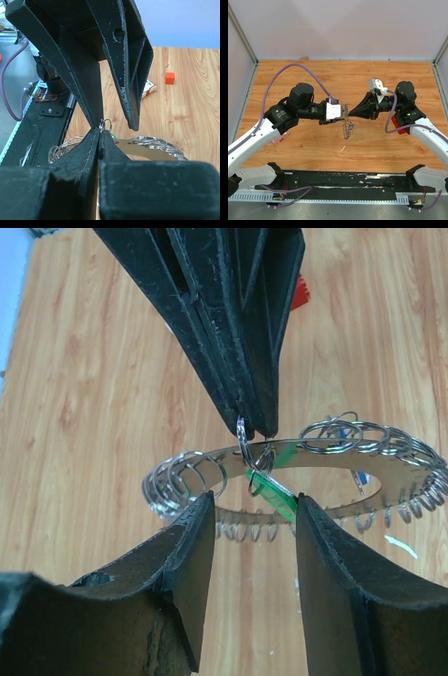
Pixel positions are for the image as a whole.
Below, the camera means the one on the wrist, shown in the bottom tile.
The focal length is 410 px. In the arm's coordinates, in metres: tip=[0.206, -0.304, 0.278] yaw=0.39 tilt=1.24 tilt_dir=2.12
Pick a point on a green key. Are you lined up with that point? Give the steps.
Green key: pixel (278, 497)
Where the gripper would land if it went straight down: (368, 555)
Gap right in the image ≈ 0.008 m, ignoring height (the point only appears left of the landing spot because of the viewpoint)
Gap up in the image ≈ 0.003 m
Image right, in the arm's axes = (cos(yaw), sin(yaw)) = (cos(0.39), sin(0.39)) = (0.925, 0.380)
Image up, in the arm's axes = (-sin(yaw), cos(yaw)) = (-0.380, 0.925)
Move = gap right × image right + gap up × image up = 0.008 × (0.925, 0.380) + 0.003 × (-0.380, 0.925) = (0.006, 0.006) m
Target = tip + move = (0.206, -0.304) + (0.006, 0.006) = (0.212, -0.298) m
Length of the move = √(0.006² + 0.006²) = 0.008 m
Lined up (within 0.02 m)? 0.008 < 0.02, so yes
